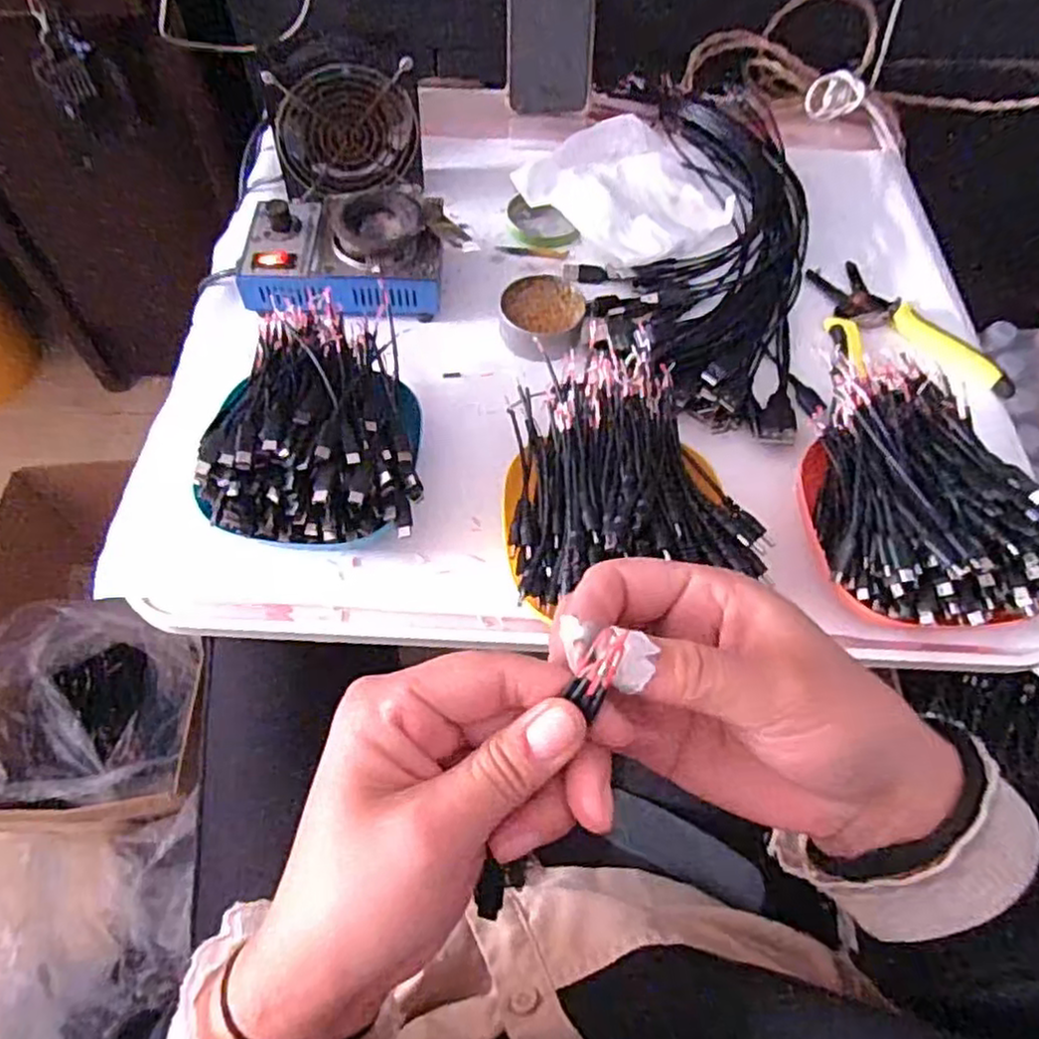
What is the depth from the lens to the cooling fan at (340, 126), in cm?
59.8
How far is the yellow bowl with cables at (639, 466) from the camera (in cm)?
44.5
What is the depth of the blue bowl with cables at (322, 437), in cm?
46.9
